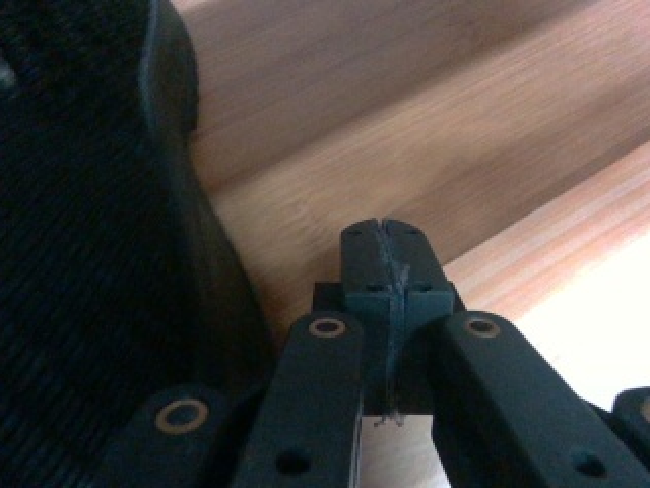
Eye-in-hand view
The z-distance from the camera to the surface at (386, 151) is 14 centimeters.
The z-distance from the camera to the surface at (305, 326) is 7 centimeters.
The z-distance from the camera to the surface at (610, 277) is 12 centimeters.
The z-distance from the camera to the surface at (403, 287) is 8 centimeters.
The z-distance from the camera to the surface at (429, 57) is 16 centimeters.
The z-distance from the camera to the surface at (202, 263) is 10 centimeters.
